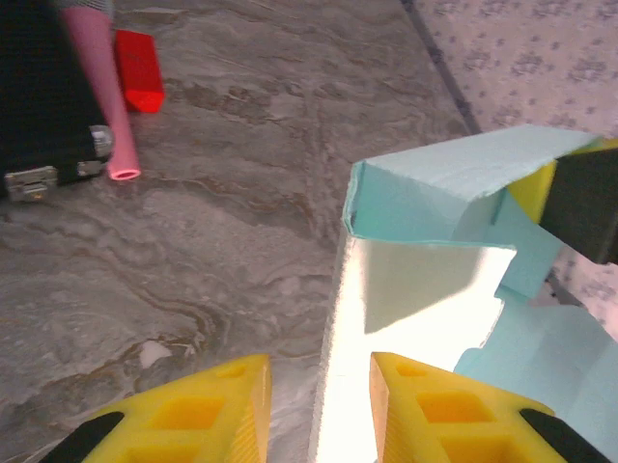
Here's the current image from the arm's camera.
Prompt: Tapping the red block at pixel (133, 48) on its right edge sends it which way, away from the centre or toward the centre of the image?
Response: away from the centre

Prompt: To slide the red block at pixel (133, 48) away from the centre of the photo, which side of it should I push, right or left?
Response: right

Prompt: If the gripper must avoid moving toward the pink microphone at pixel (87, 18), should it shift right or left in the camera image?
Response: right

